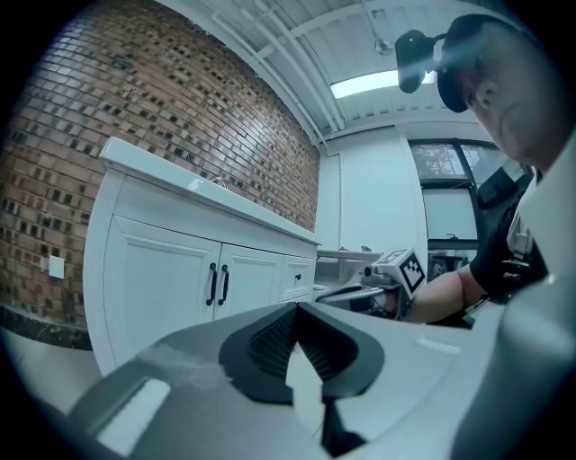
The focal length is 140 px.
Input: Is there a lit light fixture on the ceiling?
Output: Yes, a bright rectangular light is on overhead.
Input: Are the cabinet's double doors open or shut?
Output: The cabinet's double doors are shut.
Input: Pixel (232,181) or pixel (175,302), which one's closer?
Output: pixel (175,302)
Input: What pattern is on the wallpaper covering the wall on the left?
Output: No wallpaper; it's bare brick.
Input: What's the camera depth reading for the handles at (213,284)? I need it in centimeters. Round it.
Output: 33
